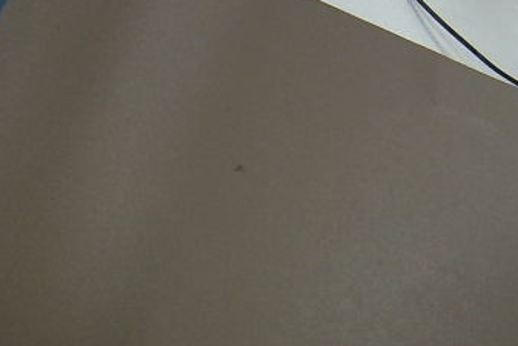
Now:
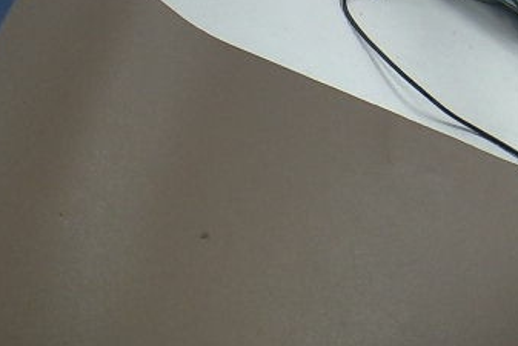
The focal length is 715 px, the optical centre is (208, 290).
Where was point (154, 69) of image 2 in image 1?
[191, 0]
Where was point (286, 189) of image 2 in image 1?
[325, 126]
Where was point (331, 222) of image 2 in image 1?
[370, 160]
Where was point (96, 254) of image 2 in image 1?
[127, 181]
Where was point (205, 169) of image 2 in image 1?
[241, 102]
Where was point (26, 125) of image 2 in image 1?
[60, 50]
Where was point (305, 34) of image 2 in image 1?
out of view
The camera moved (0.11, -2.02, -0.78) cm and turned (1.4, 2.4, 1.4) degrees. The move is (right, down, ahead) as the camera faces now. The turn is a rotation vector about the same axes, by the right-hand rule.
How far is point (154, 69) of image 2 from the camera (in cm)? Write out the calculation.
Same point in image 1: (191, 0)
Lens distortion: small
Corrected for the turn = (191, 0) rotated by (-1.4, -2.4, -1.4) degrees = (154, 20)
Shift in y = 20 - 69 = -49 px
Pixels from centre = 20 - 290 = -270 px
Depth = (focal length * move down - pixels from centre * move ahead) / shift = (715 * (-2.02) - (-270) * (-0.78)) / (-49) = (-1444.3 - 210.6) / (-49) = -1654.9 / (-49) = 33.8 cm
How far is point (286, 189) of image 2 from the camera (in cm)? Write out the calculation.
Same point in image 1: (325, 126)
Lens distortion: small
Corrected for the turn = (325, 126) rotated by (-1.4, -2.4, -1.4) degrees = (290, 143)
Shift in y = 143 - 189 = -46 px
Pixels from centre = 143 - 290 = -147 px
Depth = (focal length * move down - pixels from centre * move ahead) / shift = (715 * (-2.02) - (-147) * (-0.78)) / (-46) = (-1444.3 - 114.66) / (-46) = -1558.96 / (-46) = 33.9 cm
